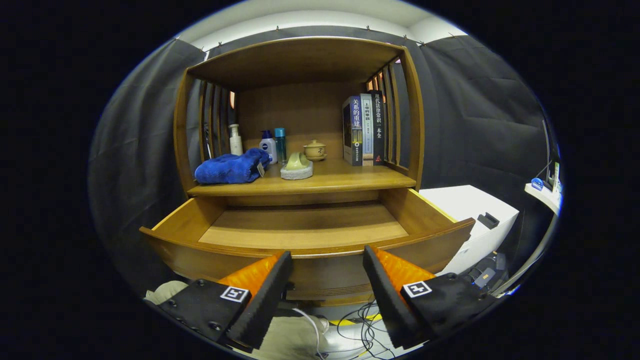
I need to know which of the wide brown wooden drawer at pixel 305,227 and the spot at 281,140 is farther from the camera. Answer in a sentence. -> Of the wide brown wooden drawer at pixel 305,227 and the spot at 281,140, the camera is farther from the spot at 281,140.
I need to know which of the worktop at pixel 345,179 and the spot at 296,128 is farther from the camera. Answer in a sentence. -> Of the worktop at pixel 345,179 and the spot at 296,128, the camera is farther from the spot at 296,128.
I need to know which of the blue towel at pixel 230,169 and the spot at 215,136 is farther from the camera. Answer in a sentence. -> Of the blue towel at pixel 230,169 and the spot at 215,136, the camera is farther from the spot at 215,136.
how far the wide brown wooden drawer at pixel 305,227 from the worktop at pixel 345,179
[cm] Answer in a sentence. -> The straight-line distance between the wide brown wooden drawer at pixel 305,227 and the worktop at pixel 345,179 is 18.0 centimeters.
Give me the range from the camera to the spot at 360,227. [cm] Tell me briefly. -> The depth of the spot at 360,227 is 40.2 centimeters.
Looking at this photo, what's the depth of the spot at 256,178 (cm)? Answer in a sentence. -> Seen from the camera, the spot at 256,178 lies at a depth of 41.7 centimeters.
